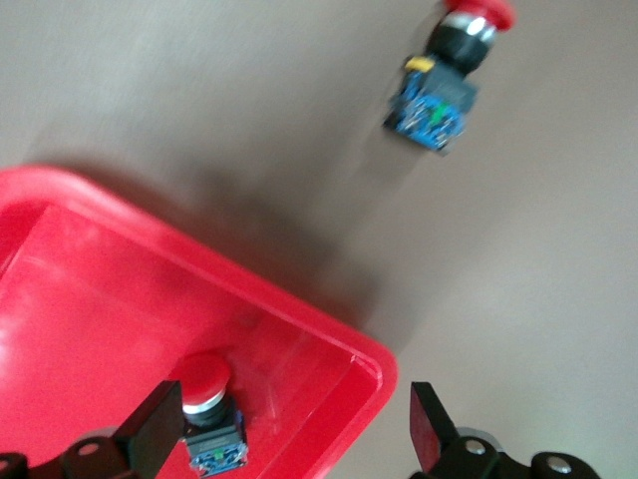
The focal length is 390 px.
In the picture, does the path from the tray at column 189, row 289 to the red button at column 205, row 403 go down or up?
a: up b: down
b
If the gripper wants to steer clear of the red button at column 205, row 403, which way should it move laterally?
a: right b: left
a
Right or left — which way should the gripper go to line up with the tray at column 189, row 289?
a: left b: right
a
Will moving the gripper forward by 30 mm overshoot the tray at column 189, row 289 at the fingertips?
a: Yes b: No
b
